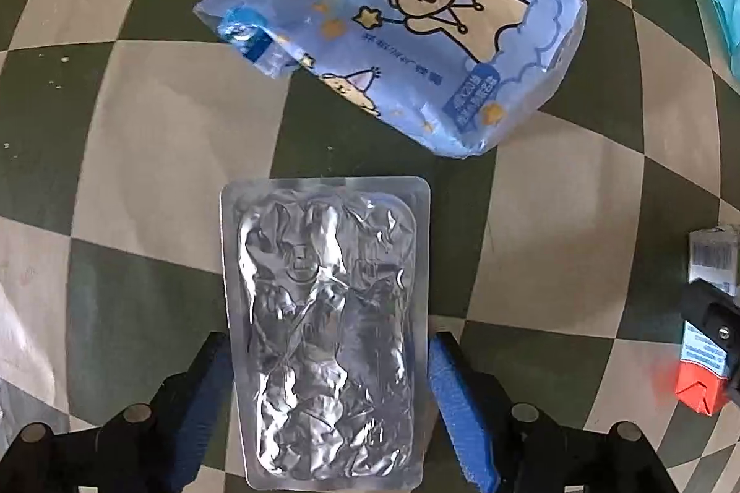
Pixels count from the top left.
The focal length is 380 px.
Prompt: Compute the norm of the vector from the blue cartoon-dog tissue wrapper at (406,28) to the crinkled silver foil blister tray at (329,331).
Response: I'd say 4 inches.

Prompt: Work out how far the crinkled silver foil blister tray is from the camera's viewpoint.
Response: It's about 4 inches away.

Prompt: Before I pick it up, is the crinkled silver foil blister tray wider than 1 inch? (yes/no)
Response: yes

